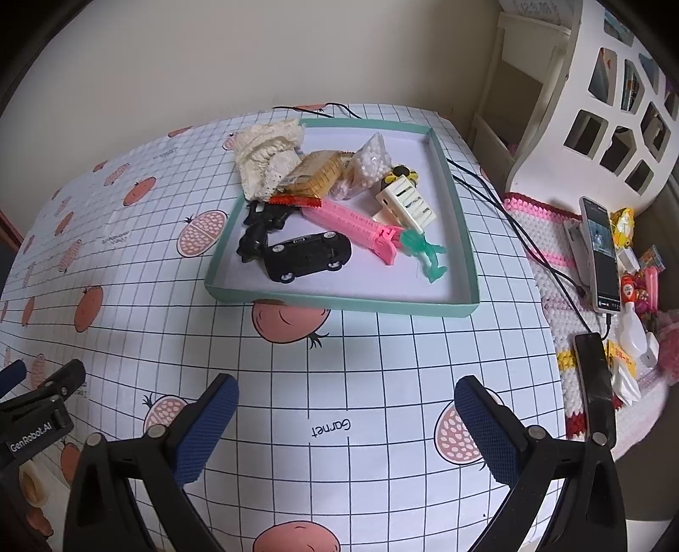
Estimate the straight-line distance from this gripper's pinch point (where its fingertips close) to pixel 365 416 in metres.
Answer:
0.08

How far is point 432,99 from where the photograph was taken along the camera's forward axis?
1.365ft

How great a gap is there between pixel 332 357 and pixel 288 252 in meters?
0.09

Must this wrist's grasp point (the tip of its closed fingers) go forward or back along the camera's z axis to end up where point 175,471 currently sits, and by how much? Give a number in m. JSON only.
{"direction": "back", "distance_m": 0.078}

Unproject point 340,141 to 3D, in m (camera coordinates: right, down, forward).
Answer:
(-0.006, -0.230, 0.332)

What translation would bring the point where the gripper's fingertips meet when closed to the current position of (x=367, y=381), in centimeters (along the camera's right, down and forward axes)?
(1.7, 2.8, 6.5)

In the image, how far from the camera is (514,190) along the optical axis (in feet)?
0.94

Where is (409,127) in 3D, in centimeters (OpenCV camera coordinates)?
(9.7, -25.5, 32.0)

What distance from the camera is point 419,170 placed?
304 millimetres

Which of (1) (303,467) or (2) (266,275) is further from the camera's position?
(2) (266,275)

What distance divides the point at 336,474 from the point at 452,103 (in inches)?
25.99

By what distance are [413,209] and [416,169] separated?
13.5 cm

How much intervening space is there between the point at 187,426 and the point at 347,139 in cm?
38.8

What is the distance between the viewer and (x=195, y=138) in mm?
375

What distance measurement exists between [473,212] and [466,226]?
7.8cm

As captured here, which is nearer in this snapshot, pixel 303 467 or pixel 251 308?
pixel 303 467

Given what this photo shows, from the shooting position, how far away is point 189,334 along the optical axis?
0.21 metres

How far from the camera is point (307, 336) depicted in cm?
21.1

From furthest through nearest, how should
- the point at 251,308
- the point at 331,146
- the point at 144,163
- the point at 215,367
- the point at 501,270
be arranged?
the point at 144,163 → the point at 331,146 → the point at 501,270 → the point at 251,308 → the point at 215,367

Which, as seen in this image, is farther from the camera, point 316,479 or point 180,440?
point 316,479

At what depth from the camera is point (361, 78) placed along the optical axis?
38.6 cm

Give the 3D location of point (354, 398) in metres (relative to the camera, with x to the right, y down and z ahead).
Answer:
(0.008, 0.076, 0.189)

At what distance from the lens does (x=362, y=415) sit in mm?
183

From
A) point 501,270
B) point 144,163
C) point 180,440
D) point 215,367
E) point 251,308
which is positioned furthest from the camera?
point 144,163

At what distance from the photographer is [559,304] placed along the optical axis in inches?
9.08

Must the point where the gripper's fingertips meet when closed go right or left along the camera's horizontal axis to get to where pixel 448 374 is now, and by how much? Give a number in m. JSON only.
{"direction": "right", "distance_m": 0.084}

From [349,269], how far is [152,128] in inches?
24.85
